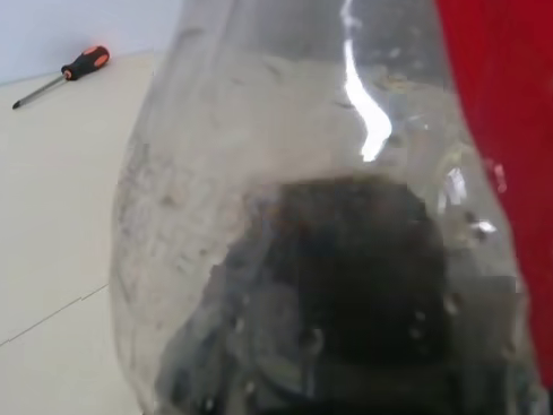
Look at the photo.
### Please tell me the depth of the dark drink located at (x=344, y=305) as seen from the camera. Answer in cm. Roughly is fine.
Close to 9 cm.

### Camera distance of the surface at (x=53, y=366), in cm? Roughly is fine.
It's about 24 cm away.

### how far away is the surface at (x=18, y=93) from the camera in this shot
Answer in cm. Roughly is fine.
Estimated at 59 cm.

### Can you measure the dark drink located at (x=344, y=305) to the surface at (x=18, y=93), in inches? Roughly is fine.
~25 in

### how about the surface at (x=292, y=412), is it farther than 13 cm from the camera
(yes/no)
no

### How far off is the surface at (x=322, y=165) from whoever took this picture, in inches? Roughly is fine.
Approximately 9 in.

